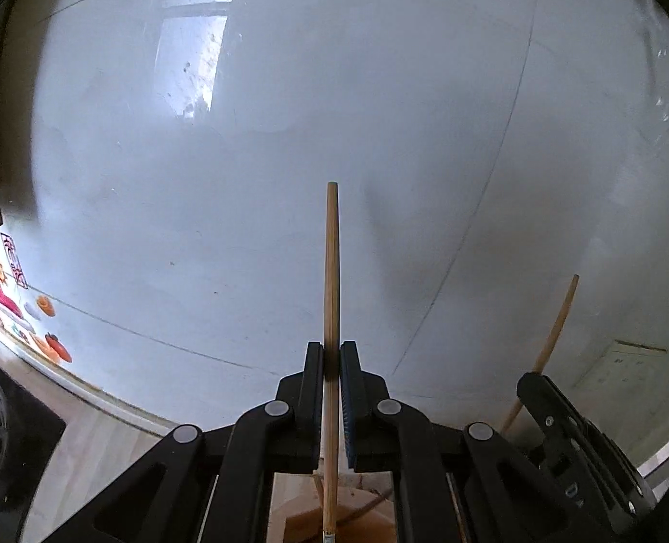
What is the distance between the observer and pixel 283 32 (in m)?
0.11

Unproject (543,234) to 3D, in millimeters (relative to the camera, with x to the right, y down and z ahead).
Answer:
(135, -24, 156)

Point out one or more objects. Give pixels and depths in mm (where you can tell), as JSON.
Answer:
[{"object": "pale wooden chopstick", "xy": [331, 283], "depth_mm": 131}, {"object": "pale striped counter", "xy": [85, 446]}]

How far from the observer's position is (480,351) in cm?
21.1

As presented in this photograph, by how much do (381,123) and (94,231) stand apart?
0.22 meters

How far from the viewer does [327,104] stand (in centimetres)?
12.9

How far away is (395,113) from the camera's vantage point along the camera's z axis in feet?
0.43

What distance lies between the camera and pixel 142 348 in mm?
242

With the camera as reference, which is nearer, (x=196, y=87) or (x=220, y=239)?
(x=196, y=87)

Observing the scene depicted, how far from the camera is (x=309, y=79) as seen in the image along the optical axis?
12.3 centimetres

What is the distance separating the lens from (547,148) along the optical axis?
0.418 feet

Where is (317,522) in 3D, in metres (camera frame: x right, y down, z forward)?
(-0.013, 0.195, 0.168)

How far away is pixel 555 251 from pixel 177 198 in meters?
0.25

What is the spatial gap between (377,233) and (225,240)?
0.302 ft

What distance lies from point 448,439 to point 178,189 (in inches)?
7.15

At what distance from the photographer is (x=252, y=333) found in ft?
0.70

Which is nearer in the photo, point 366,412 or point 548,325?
point 366,412

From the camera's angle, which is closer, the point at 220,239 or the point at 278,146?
the point at 278,146
